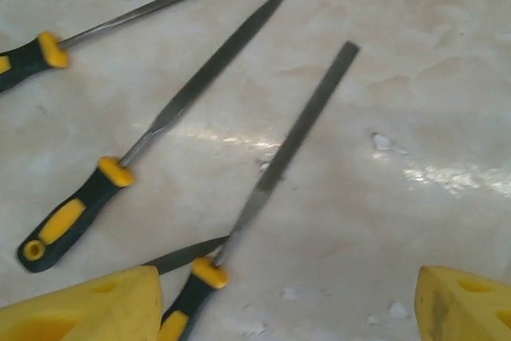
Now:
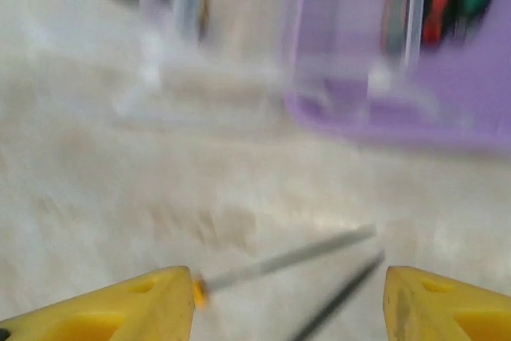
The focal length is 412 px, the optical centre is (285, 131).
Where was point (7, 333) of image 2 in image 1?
on the gripper
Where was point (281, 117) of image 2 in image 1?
out of view
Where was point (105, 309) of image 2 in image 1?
on the gripper
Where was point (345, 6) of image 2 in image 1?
out of view
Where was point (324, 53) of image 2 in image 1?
out of view
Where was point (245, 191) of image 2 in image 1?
out of view
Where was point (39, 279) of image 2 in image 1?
out of view
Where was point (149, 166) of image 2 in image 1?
out of view
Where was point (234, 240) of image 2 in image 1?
out of view
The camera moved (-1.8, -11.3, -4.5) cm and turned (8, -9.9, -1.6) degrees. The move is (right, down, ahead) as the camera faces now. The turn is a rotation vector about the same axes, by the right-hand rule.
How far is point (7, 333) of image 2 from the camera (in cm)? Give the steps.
In image 1: it moves with the camera, so can't triangulate
Depth by eye ≈ 6.3 cm
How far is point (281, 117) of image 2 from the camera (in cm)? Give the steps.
In image 1: out of view, so can't triangulate
Depth by eye ≈ 26.8 cm
